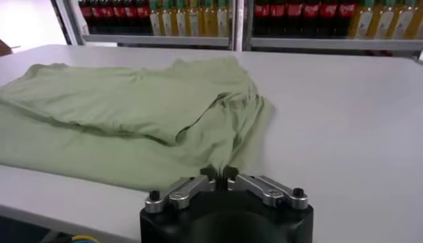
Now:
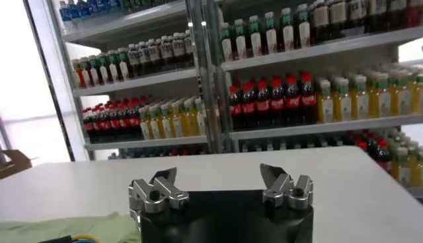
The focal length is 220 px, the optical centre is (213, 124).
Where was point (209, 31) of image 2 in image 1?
out of view
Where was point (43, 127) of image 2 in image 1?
[18, 9]
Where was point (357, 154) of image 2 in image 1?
[411, 65]
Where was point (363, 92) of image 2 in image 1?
[409, 8]
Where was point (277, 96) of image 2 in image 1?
[312, 0]
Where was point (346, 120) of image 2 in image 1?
[379, 38]
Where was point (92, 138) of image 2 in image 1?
[91, 28]
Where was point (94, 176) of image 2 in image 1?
[123, 61]
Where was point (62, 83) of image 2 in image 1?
out of view
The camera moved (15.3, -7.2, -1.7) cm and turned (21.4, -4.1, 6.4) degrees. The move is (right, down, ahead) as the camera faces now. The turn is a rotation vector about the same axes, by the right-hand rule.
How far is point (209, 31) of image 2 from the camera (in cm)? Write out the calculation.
Same point in image 1: out of view, so can't triangulate
Depth by eye ≈ 103.2 cm
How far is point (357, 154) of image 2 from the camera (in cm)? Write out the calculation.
Same point in image 1: (411, 65)
Lens distortion: small
Without the rotation = (411, 65) rotated by (-21.4, 4.1, -6.4) degrees = (427, 124)
Disparity in x = 427 - 357 = 70 px
Pixels from centre = 427 - 213 = 214 px
Depth = (focal length · move right - pixels from centre · move ahead) / disparity = (220 · 15.3 - 214 · (-1.7)) / 70 = (3366 - (-363.8)) / 70 = 3729.8 / 70 = 53.3 cm
